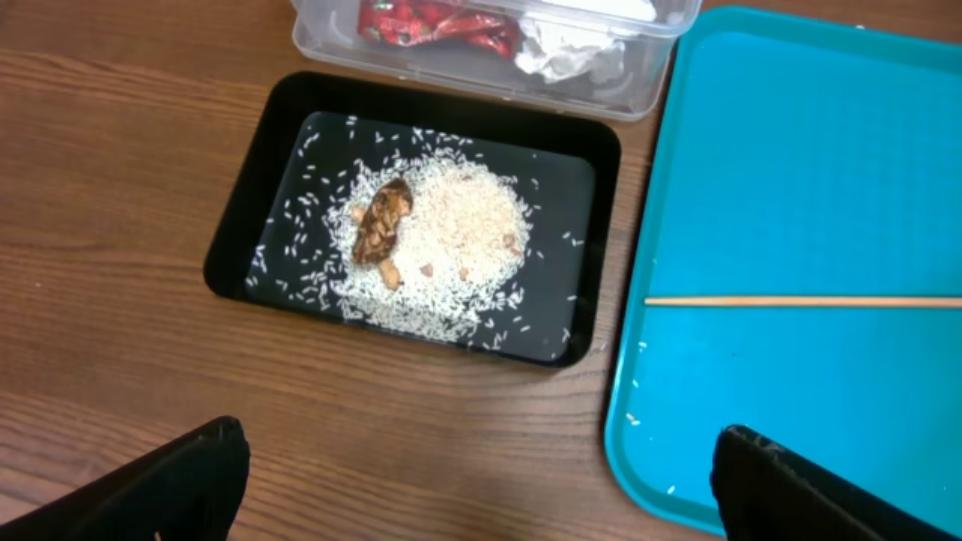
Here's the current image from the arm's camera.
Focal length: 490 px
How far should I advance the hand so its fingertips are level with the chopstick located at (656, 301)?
240 mm

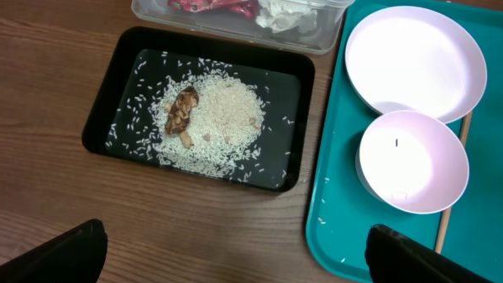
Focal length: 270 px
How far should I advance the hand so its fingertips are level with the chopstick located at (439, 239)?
166 mm

